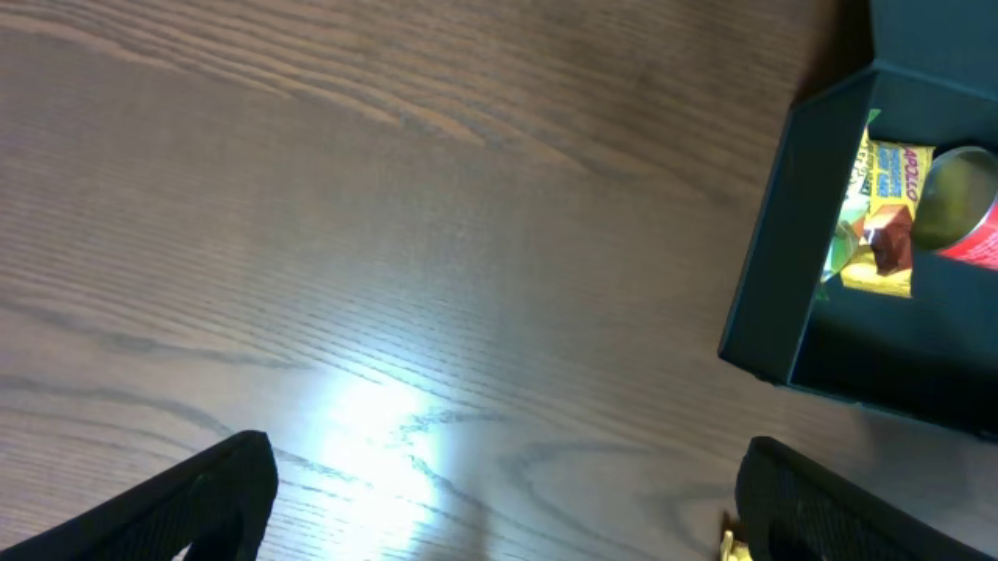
whats the distance to the can located at (x=955, y=231) from the gripper fingers
35 centimetres.

